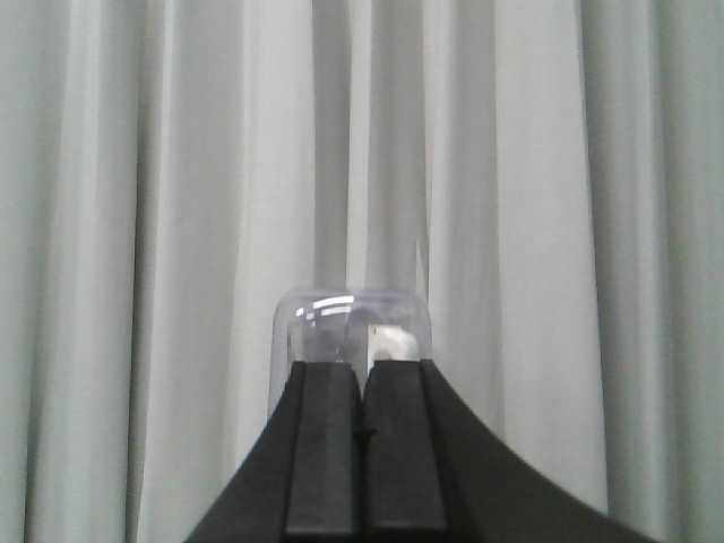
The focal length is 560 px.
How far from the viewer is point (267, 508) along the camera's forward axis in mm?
71

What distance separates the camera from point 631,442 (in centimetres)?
79.6

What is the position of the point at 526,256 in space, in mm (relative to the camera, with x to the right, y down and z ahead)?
(232, 0, 810)

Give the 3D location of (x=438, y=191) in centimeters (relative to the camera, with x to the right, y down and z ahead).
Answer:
(10.5, -9.1, 80.0)

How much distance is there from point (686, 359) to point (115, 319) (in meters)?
0.802

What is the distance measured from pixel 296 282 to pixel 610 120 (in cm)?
48.4

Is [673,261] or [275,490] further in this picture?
[673,261]

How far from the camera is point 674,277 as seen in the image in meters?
0.822

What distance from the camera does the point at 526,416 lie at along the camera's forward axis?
0.794 m

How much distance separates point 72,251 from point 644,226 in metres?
0.796

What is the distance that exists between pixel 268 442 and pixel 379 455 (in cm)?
1.7

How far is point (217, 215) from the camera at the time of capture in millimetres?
806

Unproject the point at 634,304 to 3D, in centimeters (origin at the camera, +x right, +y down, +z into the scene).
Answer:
(38.1, 6.9, 80.5)

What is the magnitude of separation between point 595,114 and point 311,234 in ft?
1.400

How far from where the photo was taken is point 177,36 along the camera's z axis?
77.8 cm

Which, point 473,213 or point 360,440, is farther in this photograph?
point 473,213

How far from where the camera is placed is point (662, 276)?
2.649 ft

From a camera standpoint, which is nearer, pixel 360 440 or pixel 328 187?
pixel 360 440

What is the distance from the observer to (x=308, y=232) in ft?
2.607

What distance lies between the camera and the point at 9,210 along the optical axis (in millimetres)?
775

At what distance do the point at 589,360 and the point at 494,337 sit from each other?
13.0cm
